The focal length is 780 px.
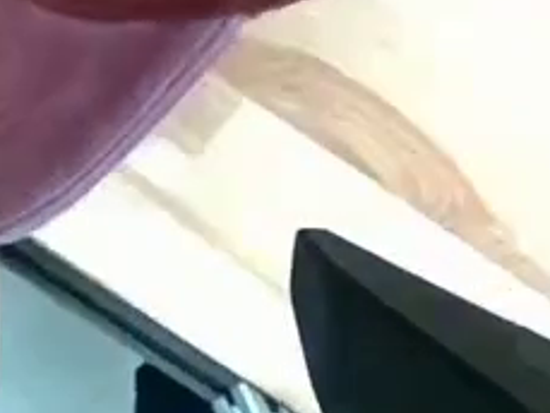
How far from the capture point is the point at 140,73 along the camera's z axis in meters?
0.17

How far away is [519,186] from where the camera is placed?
0.771 feet

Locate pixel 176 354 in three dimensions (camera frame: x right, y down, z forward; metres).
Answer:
(-0.036, 0.052, 0.283)

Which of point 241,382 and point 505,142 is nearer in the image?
point 505,142

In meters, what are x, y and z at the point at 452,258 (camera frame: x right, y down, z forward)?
(0.050, 0.014, 0.248)

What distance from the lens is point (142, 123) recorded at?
16.7 cm

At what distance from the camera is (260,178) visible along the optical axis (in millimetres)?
231

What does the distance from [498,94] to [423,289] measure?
0.14 m

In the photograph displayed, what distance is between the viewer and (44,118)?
188mm

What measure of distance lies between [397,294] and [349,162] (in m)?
0.14

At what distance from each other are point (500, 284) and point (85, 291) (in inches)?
5.23

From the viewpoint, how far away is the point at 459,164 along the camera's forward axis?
23.1 centimetres

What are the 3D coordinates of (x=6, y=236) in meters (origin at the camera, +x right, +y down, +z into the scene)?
(-0.071, 0.009, 0.200)

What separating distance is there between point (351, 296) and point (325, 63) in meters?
0.12

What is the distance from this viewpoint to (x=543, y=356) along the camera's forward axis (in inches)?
3.15

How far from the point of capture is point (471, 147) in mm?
228

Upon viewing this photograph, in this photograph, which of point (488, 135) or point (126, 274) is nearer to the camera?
point (488, 135)

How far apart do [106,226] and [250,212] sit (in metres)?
0.05

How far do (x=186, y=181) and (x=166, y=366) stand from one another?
86mm

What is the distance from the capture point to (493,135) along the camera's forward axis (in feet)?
0.74
